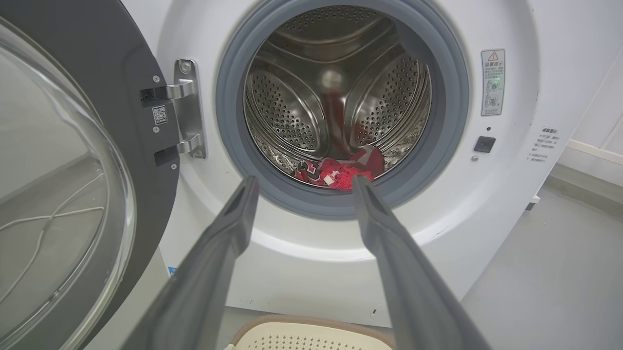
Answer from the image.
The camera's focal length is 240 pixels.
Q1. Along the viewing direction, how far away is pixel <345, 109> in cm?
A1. 70.1

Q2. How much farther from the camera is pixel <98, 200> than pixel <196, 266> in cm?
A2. 16.8

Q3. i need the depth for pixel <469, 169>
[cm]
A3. 34.9

